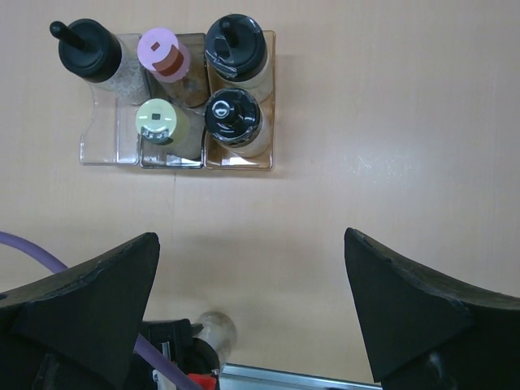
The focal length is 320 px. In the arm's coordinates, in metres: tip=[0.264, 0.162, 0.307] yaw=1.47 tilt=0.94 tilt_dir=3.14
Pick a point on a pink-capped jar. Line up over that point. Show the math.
Pink-capped jar: pixel (163, 54)
Spot straight below the gripper: (287, 224)
Gap right in the image ≈ -0.118 m
Gap up in the image ≈ 0.178 m
Image right, in the arm's axes = (cos(yaw), sin(yaw)) = (cos(1.47), sin(1.47)) = (0.101, 0.995)
Image up, in the arm's axes = (-sin(yaw), cos(yaw)) = (-0.995, 0.101)
Move = gap right * image right + gap up * image up = -0.118 * (0.101, 0.995) + 0.178 * (-0.995, 0.101) = (-0.189, -0.099) m
Goal = tip + move = (0.264, 0.162) + (-0.189, -0.099) = (0.075, 0.063) m
Distance to move = sqrt((-0.189)^2 + (-0.099)^2) = 0.213 m
Already lined up (within 0.02 m)? 0.213 >= 0.02, so no
